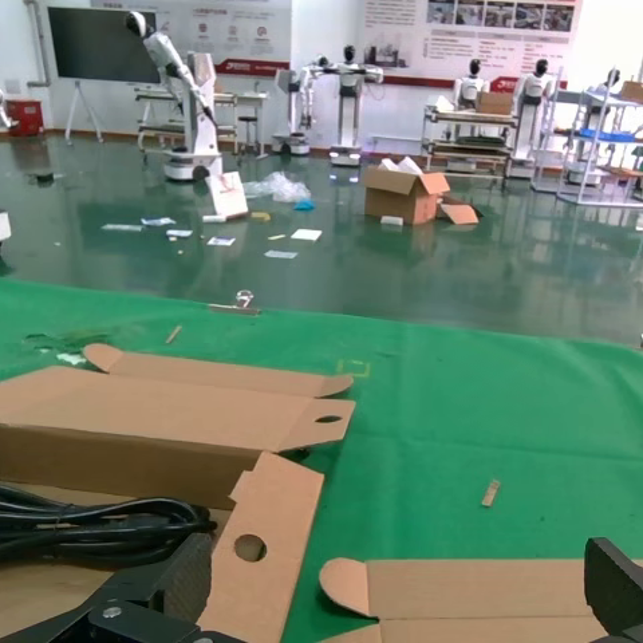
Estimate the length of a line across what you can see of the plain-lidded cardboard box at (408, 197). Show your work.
Physical size ~ 53.1 cm
Edges: (366, 193), (436, 200)
Apparent size = sqrt((436 - 366)**2 + (200 - 193)**2) = 70 px
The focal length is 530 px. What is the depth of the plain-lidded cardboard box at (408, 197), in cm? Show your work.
Distance from the camera = focal length * physical size / apparent size = 530 * 53.1 / 70 = 402.0 cm
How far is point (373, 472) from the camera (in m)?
0.46
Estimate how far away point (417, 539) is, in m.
0.40
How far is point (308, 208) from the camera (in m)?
4.01
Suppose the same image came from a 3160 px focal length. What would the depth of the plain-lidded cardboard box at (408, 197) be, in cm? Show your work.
Distance from the camera = focal length * physical size / apparent size = 3160 * 53.1 / 70 = 2397.1 cm
